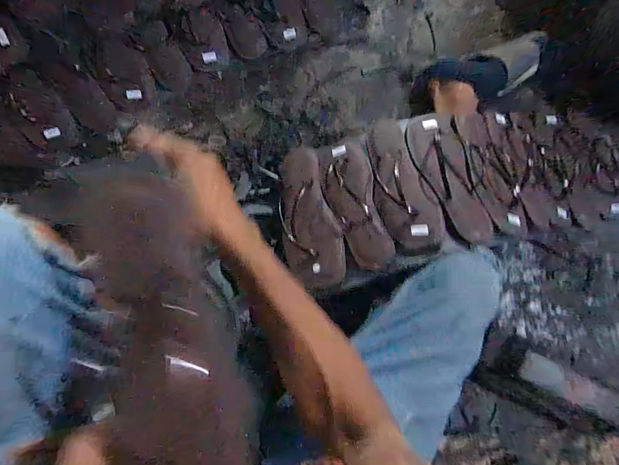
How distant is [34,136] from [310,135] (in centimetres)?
47.1

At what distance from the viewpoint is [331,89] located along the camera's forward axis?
68.7 centimetres

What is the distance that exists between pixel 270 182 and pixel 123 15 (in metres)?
0.367

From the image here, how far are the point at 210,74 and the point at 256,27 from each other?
0.418ft

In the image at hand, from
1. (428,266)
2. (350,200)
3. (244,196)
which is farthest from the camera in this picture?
(244,196)

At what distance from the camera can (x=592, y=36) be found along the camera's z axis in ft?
2.122

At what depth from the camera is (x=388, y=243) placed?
1.663 feet

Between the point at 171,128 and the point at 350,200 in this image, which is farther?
the point at 171,128

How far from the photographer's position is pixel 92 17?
54.9cm

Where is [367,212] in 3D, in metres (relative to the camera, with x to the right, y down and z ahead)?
(0.092, -0.032, 0.532)

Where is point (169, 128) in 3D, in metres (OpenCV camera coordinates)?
(-0.272, -0.202, 0.655)

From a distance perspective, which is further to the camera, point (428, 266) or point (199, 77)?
point (199, 77)

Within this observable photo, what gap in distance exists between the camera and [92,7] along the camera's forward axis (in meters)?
0.544

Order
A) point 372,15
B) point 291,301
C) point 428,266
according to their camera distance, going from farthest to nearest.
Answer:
point 372,15
point 428,266
point 291,301

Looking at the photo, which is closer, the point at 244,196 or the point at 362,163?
the point at 362,163

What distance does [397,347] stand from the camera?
0.455 metres

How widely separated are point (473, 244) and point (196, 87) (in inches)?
22.43

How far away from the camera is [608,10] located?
633 millimetres

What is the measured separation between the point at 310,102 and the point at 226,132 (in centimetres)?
18.0

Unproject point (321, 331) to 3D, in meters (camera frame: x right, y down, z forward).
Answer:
(0.012, 0.098, 0.336)

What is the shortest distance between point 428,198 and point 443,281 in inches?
4.95

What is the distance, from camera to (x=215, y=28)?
0.632 metres

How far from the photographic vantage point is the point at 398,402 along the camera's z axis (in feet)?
1.415
